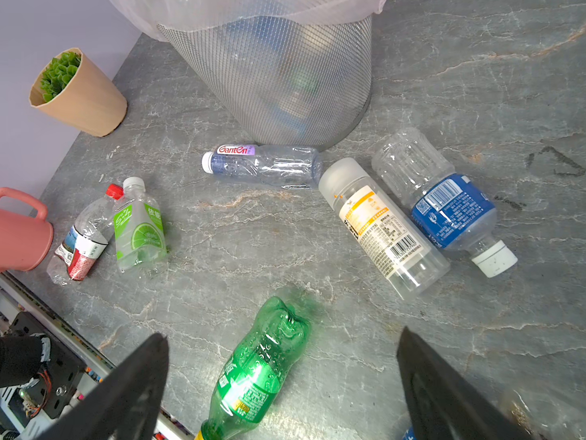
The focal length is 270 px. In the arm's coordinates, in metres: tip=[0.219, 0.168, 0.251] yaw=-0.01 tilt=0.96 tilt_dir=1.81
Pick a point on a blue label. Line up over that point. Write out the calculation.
Blue label: at (453, 205)
Where the gripper would land: (354, 336)
Gap right in the picture ~ 0.113 m
Gap up in the picture ~ 0.105 m
Picture right, in the arm's axes = (cos(yaw), sin(yaw)) = (cos(-0.01), sin(-0.01)) = (1.000, -0.010)
Picture up, in the arm's axes = (-sin(yaw), cos(yaw)) = (0.010, 1.000)
Move = gap right * picture right + gap up * picture up = 0.113 * (1.000, -0.010) + 0.105 * (0.010, 1.000) = (0.114, 0.104) m
New position = tip + move = (0.219, 0.168) + (0.114, 0.104) = (0.333, 0.272) m
Distance to move = sqrt(0.114**2 + 0.104**2) = 0.154 m
Lined up already (within 0.02 m)? 0.154 >= 0.02, so no
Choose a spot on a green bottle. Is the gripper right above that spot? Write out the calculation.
Green bottle: at (271, 347)
Where the gripper would land: (354, 336)
Gap right in the picture ~ -0.077 m
Gap up in the picture ~ -0.008 m
Picture right, in the arm's axes = (cos(yaw), sin(yaw)) = (cos(-0.01), sin(-0.01)) = (1.000, -0.010)
Picture up, in the arm's axes = (-sin(yaw), cos(yaw)) = (0.010, 1.000)
Move = gap right * picture right + gap up * picture up = -0.077 * (1.000, -0.010) + (-0.008) * (0.010, 1.000) = (-0.077, -0.007) m
New position = tip + move = (0.219, 0.168) + (-0.077, -0.007) = (0.142, 0.161) m
Distance to move = sqrt((-0.077)**2 + (-0.007)**2) = 0.077 m
Lined up (within 0.02 m)? 0.077 >= 0.02, so no
